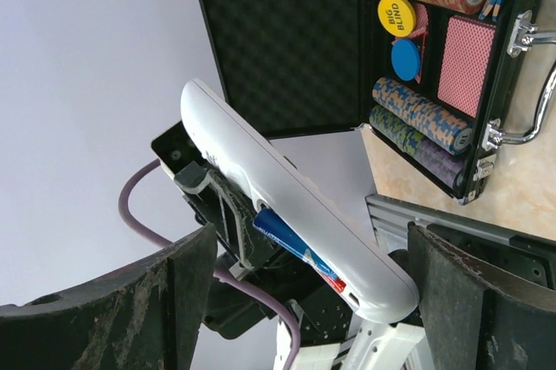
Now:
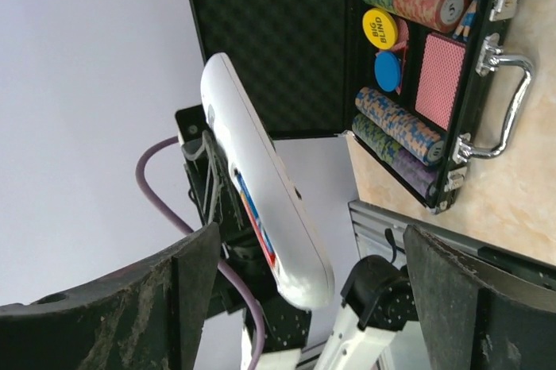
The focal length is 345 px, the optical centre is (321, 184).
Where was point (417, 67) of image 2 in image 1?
[438, 53]
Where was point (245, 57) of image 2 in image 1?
[257, 54]
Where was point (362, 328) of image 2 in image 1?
[393, 324]
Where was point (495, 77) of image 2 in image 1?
[526, 57]
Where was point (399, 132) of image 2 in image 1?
[422, 122]
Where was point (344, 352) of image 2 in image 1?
[374, 349]
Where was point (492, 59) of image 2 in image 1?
[524, 39]
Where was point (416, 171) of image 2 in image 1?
[442, 161]
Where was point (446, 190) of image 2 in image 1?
[475, 180]
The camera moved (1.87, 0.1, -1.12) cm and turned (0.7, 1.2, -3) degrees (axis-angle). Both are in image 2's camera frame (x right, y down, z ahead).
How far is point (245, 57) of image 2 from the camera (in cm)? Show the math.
Same point in image 1: (257, 54)
Lens distortion: small
Corrected for the turn = (257, 54) rotated by (-0.7, -1.2, 3) degrees = (257, 55)
Parallax in x = 257 - 245 = 12 px
Pixels from centre = 257 - 321 = -64 px
Depth = (focal length × move right - pixels from centre × move ahead) / parallax = (345 × 1.87 - (-64) × (-1.12)) / 12 = (645.15 - 71.68) / 12 = 573.47 / 12 = 47.8 cm
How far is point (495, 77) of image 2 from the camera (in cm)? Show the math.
Same point in image 1: (526, 57)
Lens distortion: small
Corrected for the turn = (526, 57) rotated by (-0.7, -1.2, 3) degrees = (522, 74)
Parallax in x = 522 - 495 = 27 px
Pixels from centre = 522 - 321 = 201 px
Depth = (focal length × move right - pixels from centre × move ahead) / parallax = (345 × 1.87 - 201 × (-1.12)) / 27 = (645.15 - (-225.12)) / 27 = 870.27 / 27 = 32.2 cm
